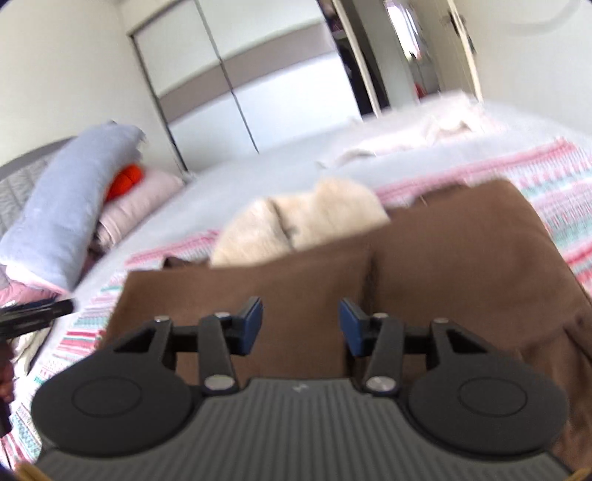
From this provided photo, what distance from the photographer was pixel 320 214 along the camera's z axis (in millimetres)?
392

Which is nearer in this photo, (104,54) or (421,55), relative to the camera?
(104,54)

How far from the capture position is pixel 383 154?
675 mm

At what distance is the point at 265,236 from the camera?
39.1 cm

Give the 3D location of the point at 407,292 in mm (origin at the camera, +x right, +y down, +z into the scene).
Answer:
(93, 42, 218)

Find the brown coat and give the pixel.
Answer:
(426, 266)

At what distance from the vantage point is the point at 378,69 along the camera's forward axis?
2.723 m

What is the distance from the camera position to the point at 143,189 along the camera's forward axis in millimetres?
1033

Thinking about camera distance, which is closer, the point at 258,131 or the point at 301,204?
the point at 301,204

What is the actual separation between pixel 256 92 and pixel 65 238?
5.275 feet

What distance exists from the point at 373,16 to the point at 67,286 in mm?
3679

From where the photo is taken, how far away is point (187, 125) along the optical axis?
1976 millimetres

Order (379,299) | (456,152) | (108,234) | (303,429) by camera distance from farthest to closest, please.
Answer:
(108,234) > (456,152) > (379,299) > (303,429)

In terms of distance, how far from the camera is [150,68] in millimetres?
1734

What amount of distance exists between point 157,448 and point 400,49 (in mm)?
3661

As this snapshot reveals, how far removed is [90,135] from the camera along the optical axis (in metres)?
0.870

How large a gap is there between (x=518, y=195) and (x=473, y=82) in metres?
1.675

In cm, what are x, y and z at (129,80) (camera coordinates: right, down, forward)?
(-137.3, -132.3, 161.9)
